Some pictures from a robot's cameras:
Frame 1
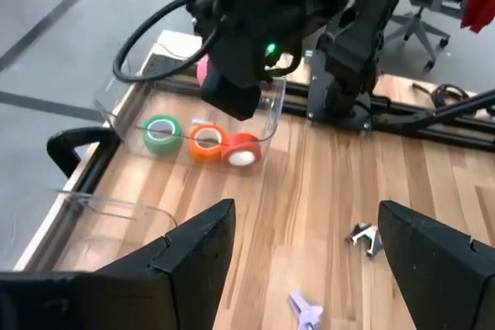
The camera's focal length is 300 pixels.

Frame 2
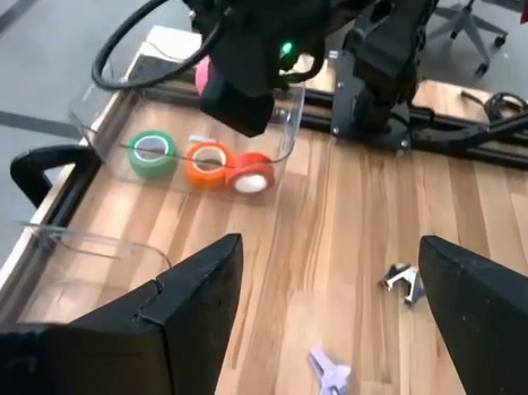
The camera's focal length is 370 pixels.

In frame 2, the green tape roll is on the left.
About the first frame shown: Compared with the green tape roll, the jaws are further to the right in the image.
